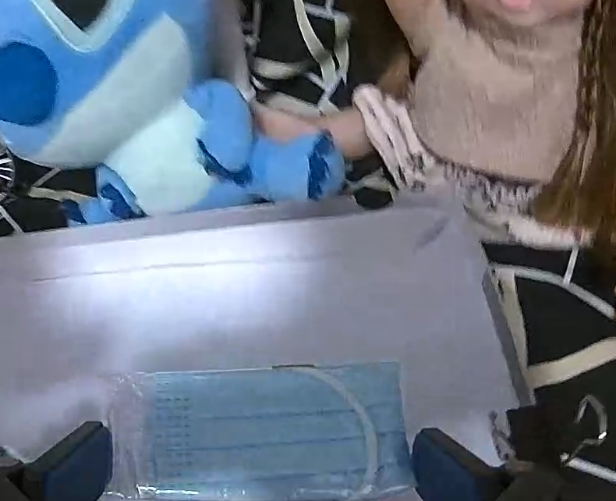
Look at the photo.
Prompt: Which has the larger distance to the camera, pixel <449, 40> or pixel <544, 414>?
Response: pixel <449, 40>

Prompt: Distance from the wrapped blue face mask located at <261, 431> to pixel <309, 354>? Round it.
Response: around 9 cm

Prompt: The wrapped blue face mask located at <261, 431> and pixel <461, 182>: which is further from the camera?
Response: pixel <461, 182>

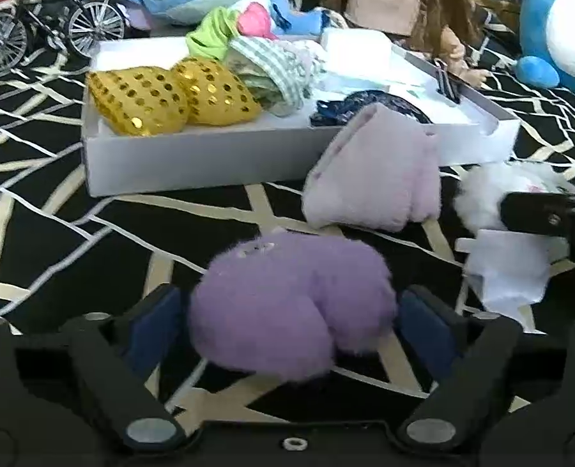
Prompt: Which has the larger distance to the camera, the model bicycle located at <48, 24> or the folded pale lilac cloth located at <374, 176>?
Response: the model bicycle

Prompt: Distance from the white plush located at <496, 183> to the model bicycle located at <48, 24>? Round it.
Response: around 47 cm

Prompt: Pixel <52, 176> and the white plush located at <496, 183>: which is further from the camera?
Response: pixel <52, 176>

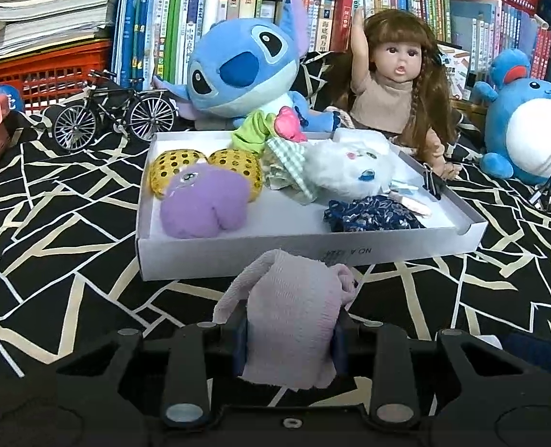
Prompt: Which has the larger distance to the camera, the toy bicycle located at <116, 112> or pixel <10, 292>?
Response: the toy bicycle located at <116, 112>

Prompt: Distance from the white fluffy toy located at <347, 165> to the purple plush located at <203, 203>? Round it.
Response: around 12 cm

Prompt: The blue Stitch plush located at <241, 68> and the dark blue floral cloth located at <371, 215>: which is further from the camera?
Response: the blue Stitch plush

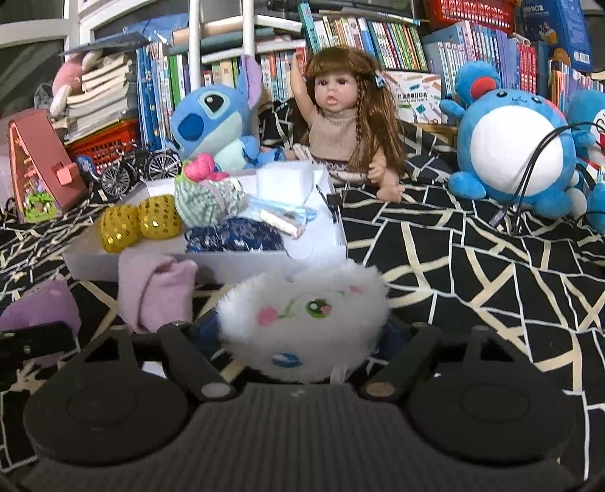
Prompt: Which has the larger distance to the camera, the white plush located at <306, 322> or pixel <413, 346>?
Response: the white plush located at <306, 322>

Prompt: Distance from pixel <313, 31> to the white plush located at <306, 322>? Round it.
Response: around 53 cm

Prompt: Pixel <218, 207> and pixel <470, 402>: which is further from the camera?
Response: pixel <218, 207>

